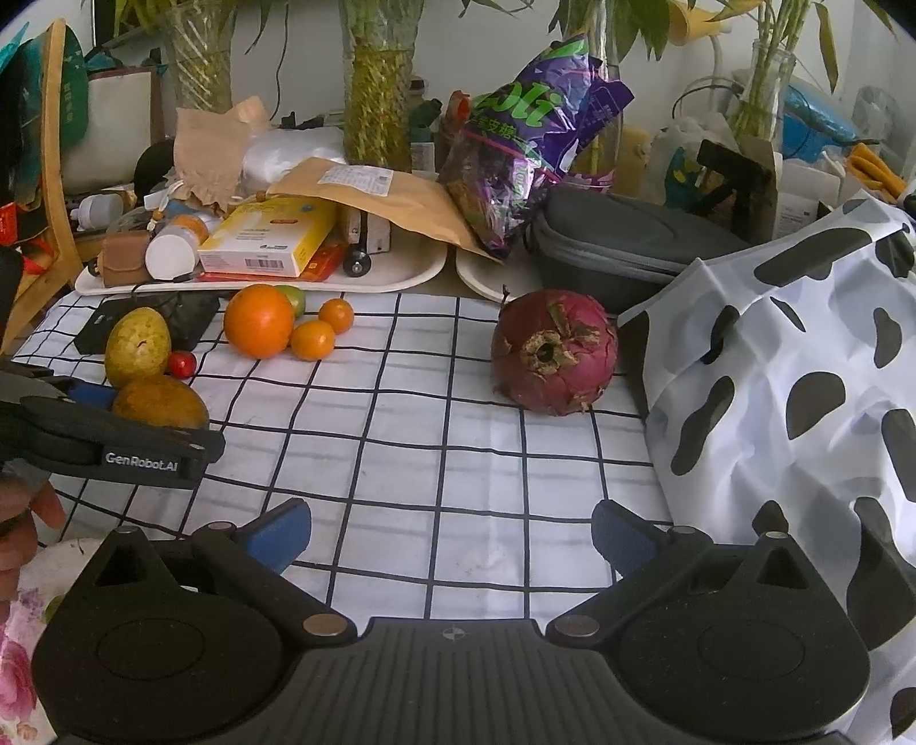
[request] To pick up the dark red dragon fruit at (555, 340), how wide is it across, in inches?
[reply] About 2.9 in, judging by the image.
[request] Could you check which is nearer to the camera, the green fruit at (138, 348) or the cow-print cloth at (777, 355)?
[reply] The cow-print cloth is the nearer one.
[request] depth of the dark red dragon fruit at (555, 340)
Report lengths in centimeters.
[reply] Approximately 22.2 cm.
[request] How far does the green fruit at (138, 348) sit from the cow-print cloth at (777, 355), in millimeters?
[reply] I get 403 mm.
